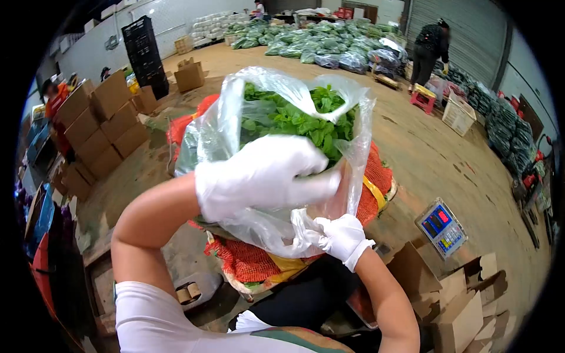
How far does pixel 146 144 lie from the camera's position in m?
1.226

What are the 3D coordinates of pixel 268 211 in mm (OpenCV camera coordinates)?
(-37, 58, 331)

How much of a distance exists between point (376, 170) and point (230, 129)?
0.456 m

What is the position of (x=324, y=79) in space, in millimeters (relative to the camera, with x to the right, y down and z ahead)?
(105, -296, 461)

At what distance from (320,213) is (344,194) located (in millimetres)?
76

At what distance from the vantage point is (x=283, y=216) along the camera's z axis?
348mm

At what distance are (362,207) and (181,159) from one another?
476 mm

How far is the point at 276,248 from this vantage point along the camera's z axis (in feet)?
0.883

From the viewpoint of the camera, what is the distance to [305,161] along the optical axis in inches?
7.36

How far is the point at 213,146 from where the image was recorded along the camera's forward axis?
0.301m

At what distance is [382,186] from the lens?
53.4cm

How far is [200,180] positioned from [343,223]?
252 millimetres

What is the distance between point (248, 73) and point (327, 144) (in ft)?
0.904

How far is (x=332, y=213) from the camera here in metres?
0.396

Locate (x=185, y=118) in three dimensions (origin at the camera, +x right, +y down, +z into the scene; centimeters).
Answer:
(-56.5, -34.2, 83.1)

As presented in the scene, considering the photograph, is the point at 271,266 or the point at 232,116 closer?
the point at 232,116

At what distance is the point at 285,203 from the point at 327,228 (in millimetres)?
160

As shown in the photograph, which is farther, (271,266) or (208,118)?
(271,266)

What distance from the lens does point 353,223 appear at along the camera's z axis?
0.316 m

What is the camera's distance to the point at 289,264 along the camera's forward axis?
0.442m
